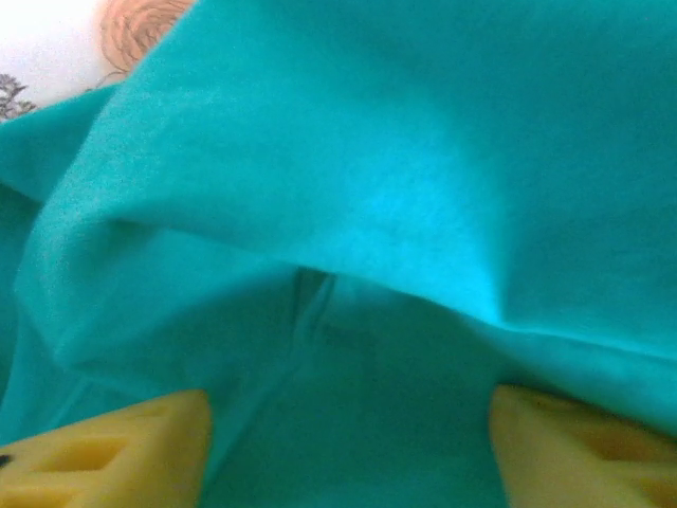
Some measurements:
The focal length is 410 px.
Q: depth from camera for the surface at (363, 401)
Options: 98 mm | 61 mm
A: 98 mm
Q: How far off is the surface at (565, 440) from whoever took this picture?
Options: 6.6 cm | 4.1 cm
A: 6.6 cm
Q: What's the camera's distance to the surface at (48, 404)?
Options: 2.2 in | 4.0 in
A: 4.0 in
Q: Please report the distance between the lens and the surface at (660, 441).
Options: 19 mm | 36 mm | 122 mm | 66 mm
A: 66 mm
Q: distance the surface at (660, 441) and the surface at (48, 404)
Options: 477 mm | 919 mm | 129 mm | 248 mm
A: 129 mm
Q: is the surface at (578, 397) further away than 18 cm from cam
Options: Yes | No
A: No
